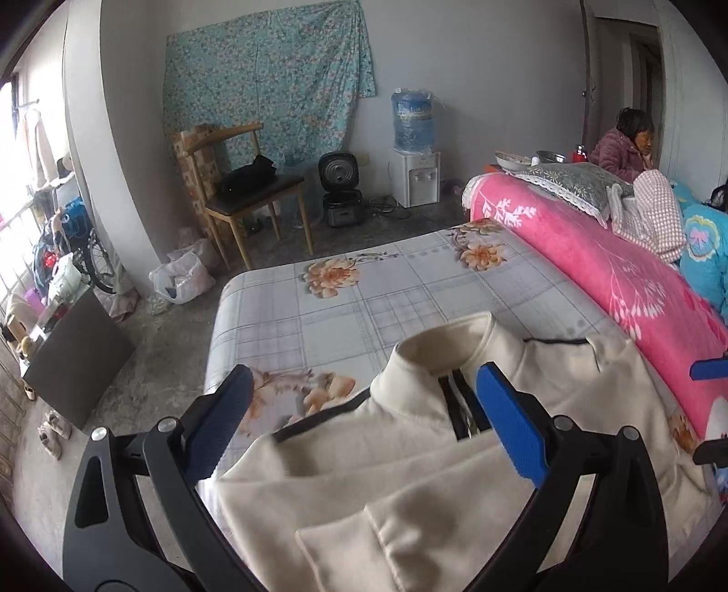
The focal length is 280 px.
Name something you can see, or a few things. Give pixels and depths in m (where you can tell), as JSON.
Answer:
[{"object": "wooden chair", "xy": [245, 191], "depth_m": 1.121}, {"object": "person", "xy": [628, 145]}, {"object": "water dispenser", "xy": [414, 159]}, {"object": "fan heater", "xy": [341, 191], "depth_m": 1.669}, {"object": "rolled pink blanket", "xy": [614, 283]}]

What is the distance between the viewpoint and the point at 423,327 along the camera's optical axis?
0.373m

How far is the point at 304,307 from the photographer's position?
1.401ft

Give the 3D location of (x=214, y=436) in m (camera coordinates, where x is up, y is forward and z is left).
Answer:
(-0.047, 0.072, 0.049)

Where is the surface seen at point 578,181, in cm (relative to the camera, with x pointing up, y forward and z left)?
(28.7, 53.3, -55.7)

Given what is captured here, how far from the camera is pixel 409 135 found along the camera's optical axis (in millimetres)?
1504

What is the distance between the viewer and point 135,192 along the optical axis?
986 millimetres

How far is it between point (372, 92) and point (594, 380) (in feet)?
6.022

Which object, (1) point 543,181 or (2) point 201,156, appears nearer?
(1) point 543,181

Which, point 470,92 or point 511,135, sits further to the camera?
point 511,135

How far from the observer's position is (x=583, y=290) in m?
0.397

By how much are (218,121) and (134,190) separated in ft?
2.250

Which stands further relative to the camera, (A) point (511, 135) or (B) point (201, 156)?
(A) point (511, 135)

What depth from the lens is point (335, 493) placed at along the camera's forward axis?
0.665 ft

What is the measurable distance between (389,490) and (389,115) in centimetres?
190.6

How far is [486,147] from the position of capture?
1818 mm

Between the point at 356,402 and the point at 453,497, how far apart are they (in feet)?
0.464

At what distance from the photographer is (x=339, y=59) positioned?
126.7 centimetres
